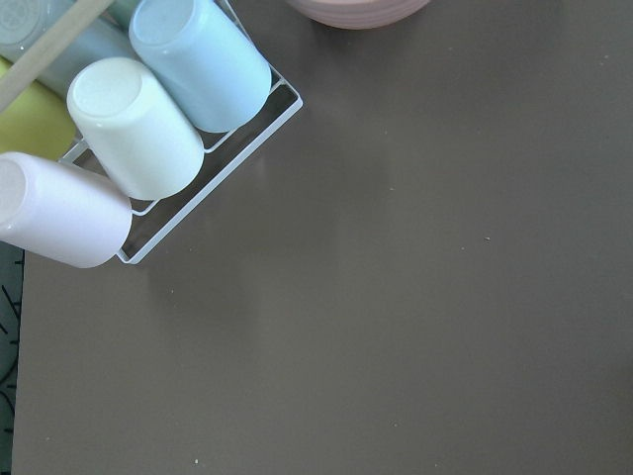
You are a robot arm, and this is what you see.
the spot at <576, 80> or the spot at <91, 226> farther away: the spot at <576, 80>
